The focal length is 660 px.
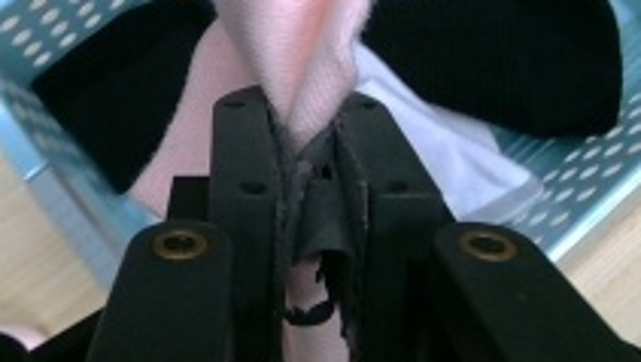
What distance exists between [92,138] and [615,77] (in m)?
0.25

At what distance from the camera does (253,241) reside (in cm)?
8.0

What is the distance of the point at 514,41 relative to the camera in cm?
30.6

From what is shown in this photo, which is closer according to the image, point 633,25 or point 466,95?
point 466,95

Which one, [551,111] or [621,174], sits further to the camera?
[551,111]

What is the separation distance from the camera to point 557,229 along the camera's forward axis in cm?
26.8

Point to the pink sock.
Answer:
(284, 1)

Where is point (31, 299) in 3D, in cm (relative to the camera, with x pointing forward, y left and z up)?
(30.7, 13.8, -5.7)

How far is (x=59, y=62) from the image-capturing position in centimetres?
30.4

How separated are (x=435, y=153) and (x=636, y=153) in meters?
0.08

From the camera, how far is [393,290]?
0.264 ft

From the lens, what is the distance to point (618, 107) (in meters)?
0.31

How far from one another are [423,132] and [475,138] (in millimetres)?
35

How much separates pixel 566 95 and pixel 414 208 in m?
0.26

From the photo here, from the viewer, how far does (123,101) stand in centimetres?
31.0

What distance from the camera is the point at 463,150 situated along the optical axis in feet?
0.99

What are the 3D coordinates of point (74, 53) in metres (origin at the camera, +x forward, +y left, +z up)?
(0.306, 0.120, 0.062)

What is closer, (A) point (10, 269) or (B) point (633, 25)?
(A) point (10, 269)
